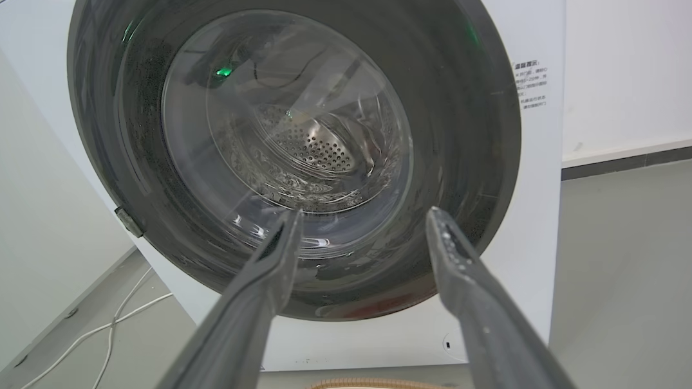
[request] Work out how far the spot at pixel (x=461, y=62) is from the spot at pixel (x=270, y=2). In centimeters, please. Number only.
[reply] 17.7
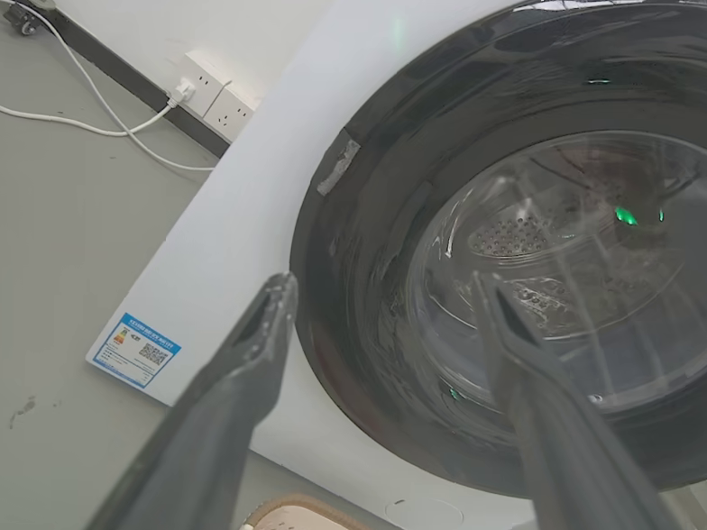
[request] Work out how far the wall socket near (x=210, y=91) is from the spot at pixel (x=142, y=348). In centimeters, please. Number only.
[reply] 63.9
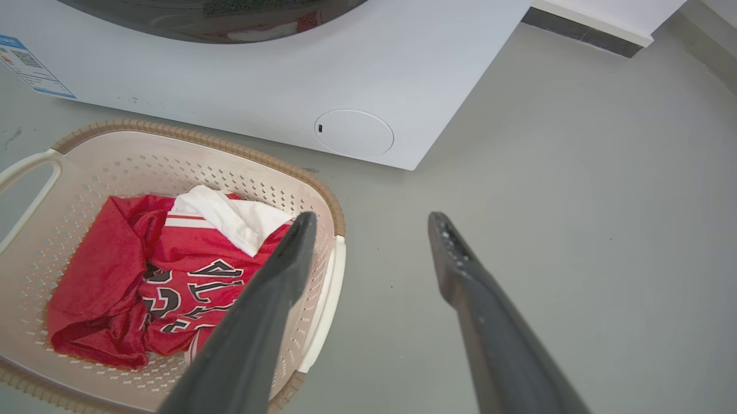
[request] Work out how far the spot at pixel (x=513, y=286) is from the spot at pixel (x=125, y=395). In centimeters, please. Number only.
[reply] 46.5
